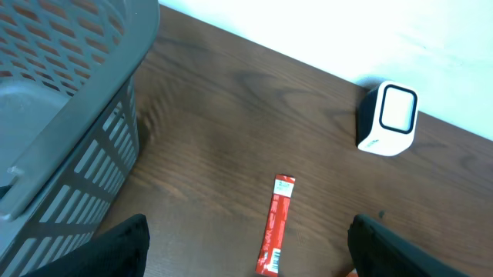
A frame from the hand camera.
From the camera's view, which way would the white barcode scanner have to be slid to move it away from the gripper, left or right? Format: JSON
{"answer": "right"}
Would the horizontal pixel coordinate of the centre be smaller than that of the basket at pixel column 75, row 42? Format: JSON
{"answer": "no"}
